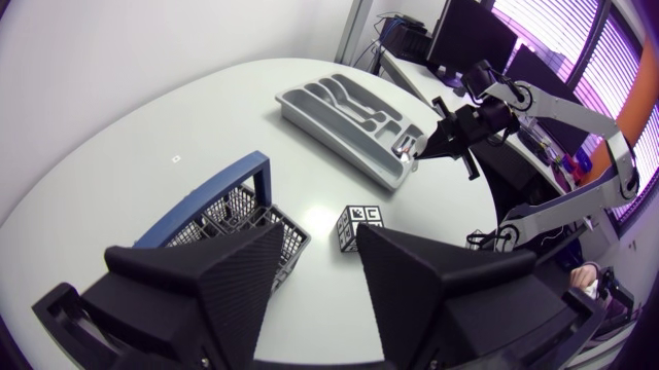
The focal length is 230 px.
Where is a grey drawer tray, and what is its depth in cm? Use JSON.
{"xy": [327, 114], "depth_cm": 58.1}
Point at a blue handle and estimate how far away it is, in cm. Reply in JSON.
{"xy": [252, 165], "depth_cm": 19.5}
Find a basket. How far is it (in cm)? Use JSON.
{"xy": [224, 209], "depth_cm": 26.1}
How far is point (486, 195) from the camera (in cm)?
58.3
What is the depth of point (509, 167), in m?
1.725
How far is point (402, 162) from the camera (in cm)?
52.1
